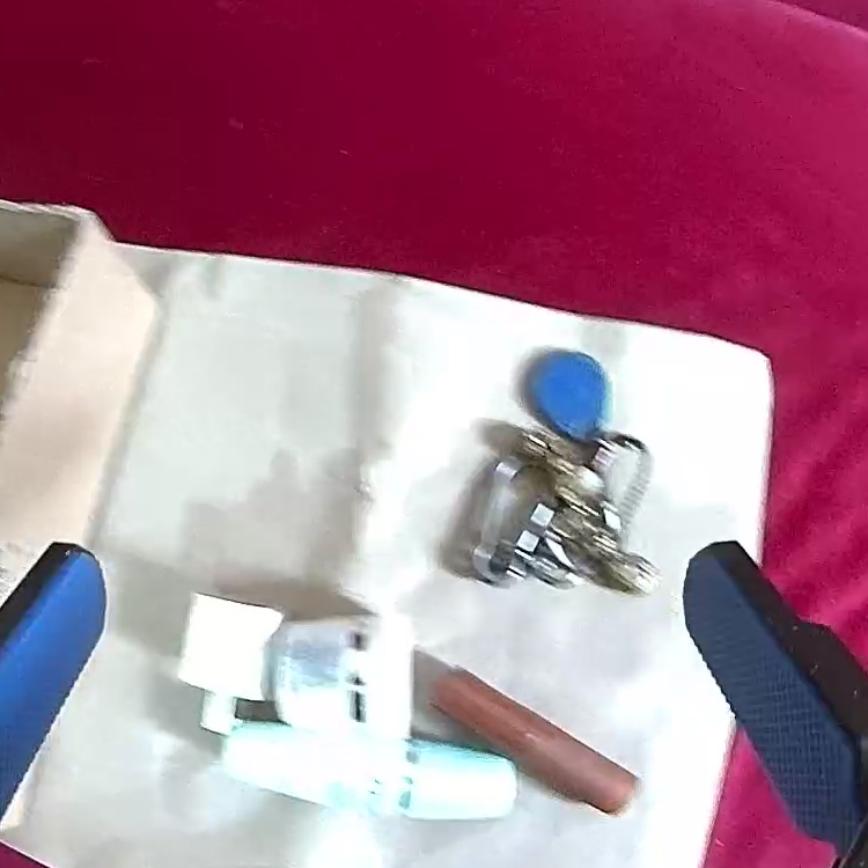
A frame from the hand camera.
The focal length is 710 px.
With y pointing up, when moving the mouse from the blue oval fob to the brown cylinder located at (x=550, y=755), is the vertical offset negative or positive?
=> Negative
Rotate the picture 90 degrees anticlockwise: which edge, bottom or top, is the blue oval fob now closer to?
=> Top
